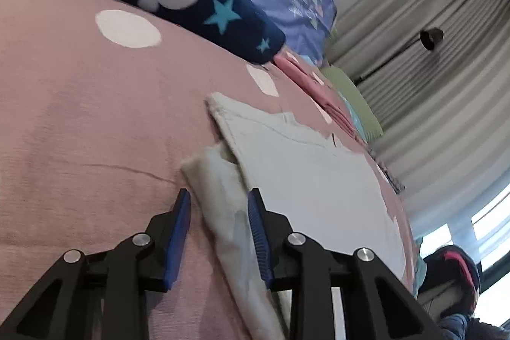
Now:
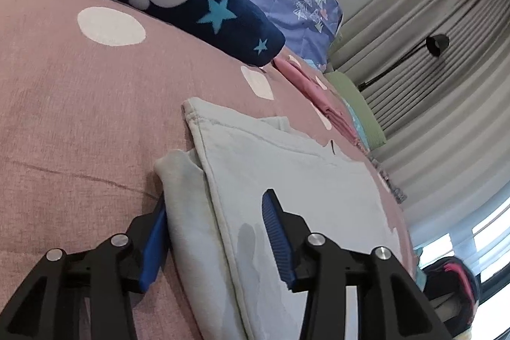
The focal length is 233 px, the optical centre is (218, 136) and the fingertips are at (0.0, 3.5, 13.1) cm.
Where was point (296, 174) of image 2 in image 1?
[303, 163]
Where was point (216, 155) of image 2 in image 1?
[243, 142]
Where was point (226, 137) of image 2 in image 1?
[247, 127]
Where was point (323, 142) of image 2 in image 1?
[325, 136]
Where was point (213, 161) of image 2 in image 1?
[242, 147]
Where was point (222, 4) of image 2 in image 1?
[227, 6]
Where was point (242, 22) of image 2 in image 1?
[246, 23]
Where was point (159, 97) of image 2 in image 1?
[181, 94]
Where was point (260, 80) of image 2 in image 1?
[265, 78]
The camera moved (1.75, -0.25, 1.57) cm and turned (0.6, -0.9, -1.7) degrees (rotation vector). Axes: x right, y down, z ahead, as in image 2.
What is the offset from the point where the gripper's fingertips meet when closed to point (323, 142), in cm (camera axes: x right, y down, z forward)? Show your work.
Match in image 1: (325, 136)
Lens distortion: small
With the camera's turn undone = (325, 136) rotated by (-0.6, 0.9, 1.7) degrees = (329, 142)
Shift in x = 329 - 323 = 6 px, too small to triangulate
Depth by eye: about 33.1 cm
Right of the camera: about 16.0 cm
Down from the camera: about 1.0 cm
Offset = (right, down, depth) - fingertips = (16.0, 1.0, 33.1) - (0.0, 3.5, 13.1) = (16.0, -2.5, 20.0) cm
Would the fingertips close on that exact spot? no
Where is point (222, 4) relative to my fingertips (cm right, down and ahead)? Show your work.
Match in image 1: (227, 6)
Lens distortion: too large to triangulate
Depth by eye: about 28.0 cm
Right of the camera: about 0.5 cm
Down from the camera: about -17.9 cm
Offset = (right, down, depth) - fingertips = (0.5, -17.9, 28.0) - (0.0, 3.5, 13.1) = (0.5, -21.4, 14.9) cm
Would the fingertips close on that exact spot? no
